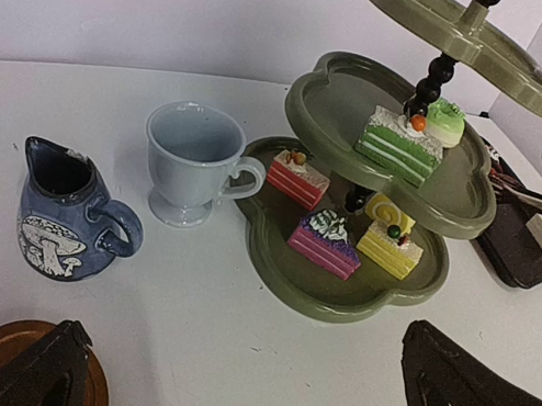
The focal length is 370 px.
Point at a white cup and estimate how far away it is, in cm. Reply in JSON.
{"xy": [195, 165], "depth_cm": 28.9}
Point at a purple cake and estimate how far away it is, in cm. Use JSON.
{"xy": [325, 240], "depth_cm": 35.0}
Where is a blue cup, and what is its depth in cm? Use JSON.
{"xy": [65, 216], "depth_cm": 24.4}
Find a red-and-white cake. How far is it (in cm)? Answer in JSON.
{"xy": [296, 178], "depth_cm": 40.0}
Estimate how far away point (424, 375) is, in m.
0.079
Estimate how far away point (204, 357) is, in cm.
26.2
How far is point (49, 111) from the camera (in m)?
0.425
